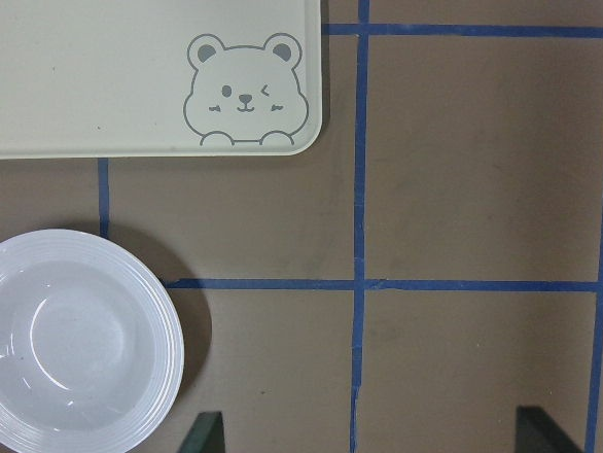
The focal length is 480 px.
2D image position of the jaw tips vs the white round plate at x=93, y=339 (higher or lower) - lower
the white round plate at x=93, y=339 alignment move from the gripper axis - left: 24.5cm and down: 6.6cm
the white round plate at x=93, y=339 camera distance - 46.6cm
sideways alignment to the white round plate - left: 24.5cm
